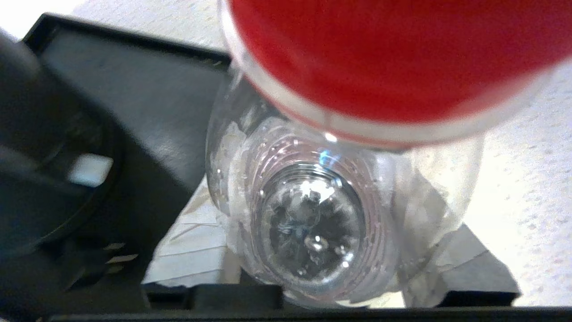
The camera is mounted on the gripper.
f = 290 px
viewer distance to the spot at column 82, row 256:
0.18 m.
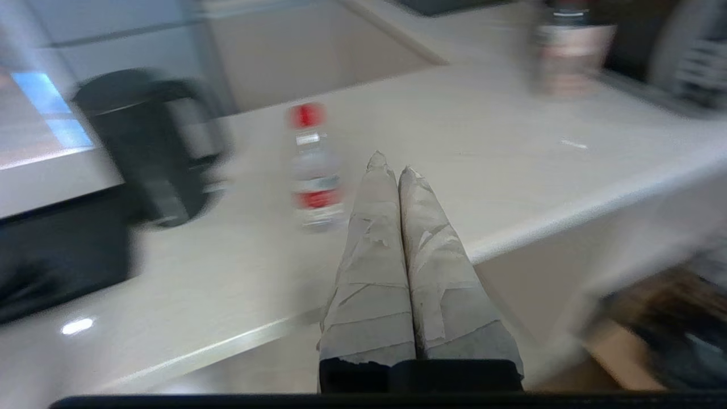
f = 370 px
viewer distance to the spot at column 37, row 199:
0.63 m.
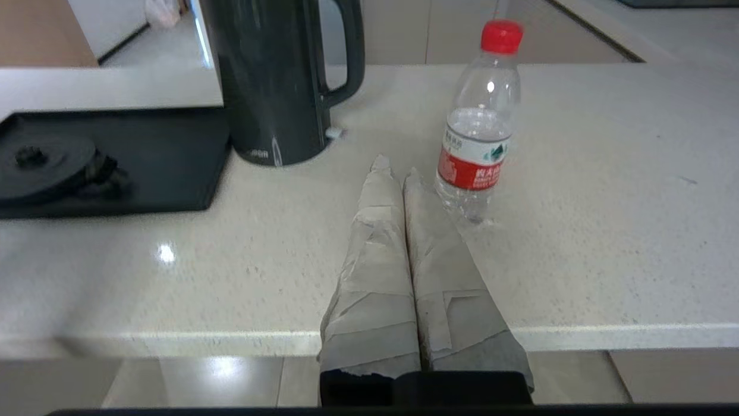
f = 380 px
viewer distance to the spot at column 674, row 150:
0.52 m.
